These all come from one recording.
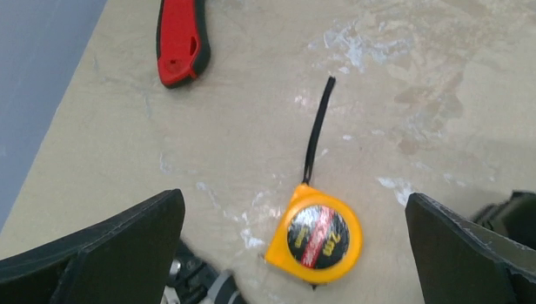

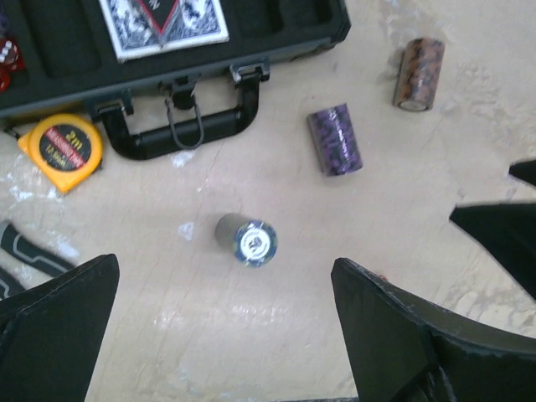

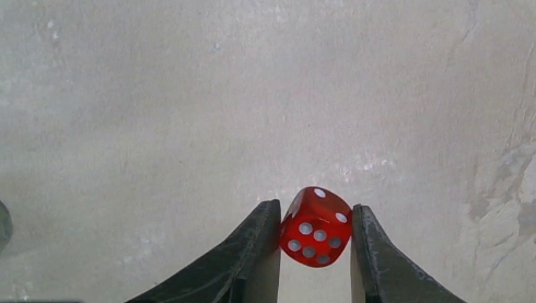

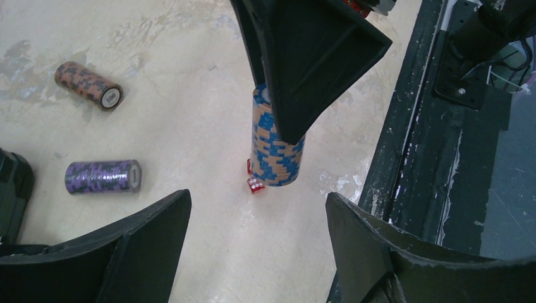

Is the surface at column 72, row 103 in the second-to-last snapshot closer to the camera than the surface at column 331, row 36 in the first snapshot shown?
Yes.
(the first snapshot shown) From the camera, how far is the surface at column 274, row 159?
0.28 m.
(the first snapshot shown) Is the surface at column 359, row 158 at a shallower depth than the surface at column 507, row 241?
No.
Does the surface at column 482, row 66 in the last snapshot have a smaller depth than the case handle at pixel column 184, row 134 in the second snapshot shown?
No.
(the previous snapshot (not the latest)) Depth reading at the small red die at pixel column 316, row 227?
0.14 m.
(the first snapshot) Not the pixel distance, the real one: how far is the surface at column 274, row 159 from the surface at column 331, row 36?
0.11 m.
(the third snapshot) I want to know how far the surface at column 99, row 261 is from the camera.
0.26 m.
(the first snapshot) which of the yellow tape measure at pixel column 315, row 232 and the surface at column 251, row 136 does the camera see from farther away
The surface at column 251, row 136.
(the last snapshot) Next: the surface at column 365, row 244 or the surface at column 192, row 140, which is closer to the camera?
The surface at column 365, row 244.
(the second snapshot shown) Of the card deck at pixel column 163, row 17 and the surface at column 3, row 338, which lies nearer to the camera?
The surface at column 3, row 338.
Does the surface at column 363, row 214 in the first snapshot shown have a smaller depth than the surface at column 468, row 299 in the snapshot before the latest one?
Yes.
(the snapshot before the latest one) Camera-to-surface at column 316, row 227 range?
0.14 m.
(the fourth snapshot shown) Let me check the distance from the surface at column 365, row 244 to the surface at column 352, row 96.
0.33 m.
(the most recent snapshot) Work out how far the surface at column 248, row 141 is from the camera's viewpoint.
0.36 m.
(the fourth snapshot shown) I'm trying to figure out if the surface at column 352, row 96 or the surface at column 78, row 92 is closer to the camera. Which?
The surface at column 78, row 92.
